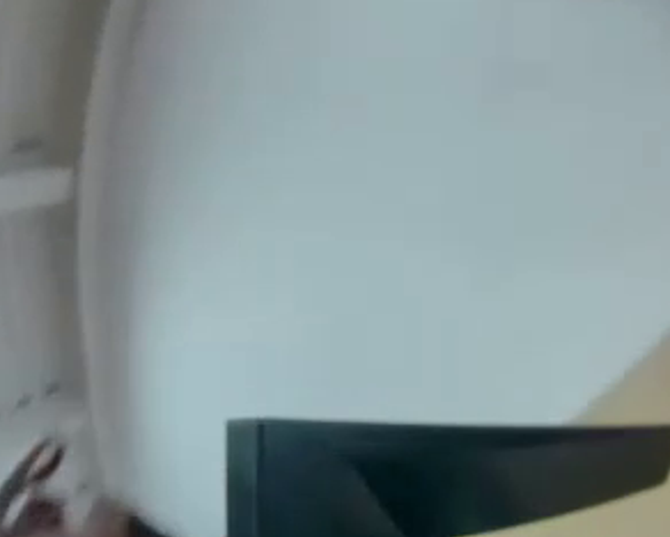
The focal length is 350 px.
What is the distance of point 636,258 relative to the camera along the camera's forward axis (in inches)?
19.56

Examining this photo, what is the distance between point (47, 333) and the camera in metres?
1.797

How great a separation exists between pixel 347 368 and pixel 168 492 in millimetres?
1709

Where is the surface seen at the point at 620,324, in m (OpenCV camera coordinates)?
(0.512, 0.068, 0.518)

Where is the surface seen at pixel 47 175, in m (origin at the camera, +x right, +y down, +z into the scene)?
(-1.166, -0.459, 1.238)

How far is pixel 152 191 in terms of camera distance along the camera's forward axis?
1.199 meters

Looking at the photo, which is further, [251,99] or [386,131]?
[251,99]

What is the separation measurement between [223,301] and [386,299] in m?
0.560

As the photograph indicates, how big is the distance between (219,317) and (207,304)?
0.212 feet

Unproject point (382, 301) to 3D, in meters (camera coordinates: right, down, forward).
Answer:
(0.107, 0.073, 0.786)

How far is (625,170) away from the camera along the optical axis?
0.496m

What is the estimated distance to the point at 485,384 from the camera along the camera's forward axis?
2.203ft

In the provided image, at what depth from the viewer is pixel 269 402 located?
1.054m

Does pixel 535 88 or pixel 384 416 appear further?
pixel 384 416

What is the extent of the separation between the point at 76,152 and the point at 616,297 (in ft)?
6.186

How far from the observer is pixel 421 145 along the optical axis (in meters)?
0.692

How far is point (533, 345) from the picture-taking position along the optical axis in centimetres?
61.2

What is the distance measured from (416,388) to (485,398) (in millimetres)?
163

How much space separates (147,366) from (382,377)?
1184 mm

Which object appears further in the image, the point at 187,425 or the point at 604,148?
the point at 187,425

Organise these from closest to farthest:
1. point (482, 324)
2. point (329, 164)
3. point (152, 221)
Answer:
point (482, 324), point (329, 164), point (152, 221)

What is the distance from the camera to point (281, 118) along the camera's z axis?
865 mm

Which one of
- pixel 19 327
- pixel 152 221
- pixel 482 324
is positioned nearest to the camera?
pixel 482 324
